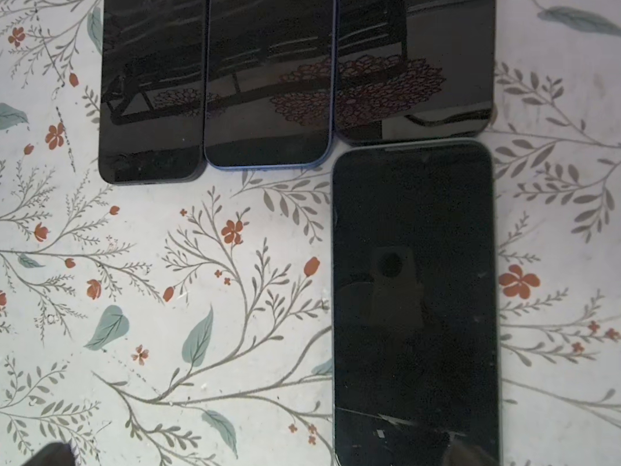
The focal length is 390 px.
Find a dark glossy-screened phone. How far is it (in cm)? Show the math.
Location: (414, 35)
Edges: (339, 23), (494, 26)
Apparent size = sqrt((494 - 339)^2 + (26 - 23)^2) = 155 px
Actual size: about 7.2 cm
Distance from the camera = focal length * actual size / apparent size = 390 * 7.2 / 155 = 18.1 cm
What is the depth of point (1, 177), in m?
0.28
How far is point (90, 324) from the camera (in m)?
0.24
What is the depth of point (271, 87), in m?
0.21
